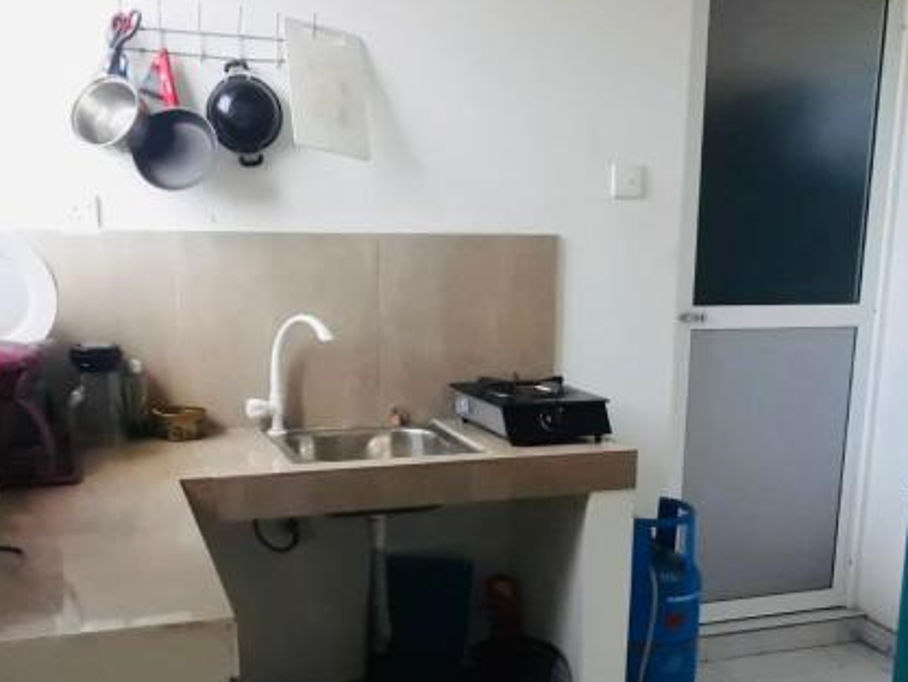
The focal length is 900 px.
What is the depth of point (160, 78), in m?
2.21
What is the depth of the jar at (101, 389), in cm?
219.5
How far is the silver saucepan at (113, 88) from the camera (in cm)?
214.8
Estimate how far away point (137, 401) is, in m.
2.27
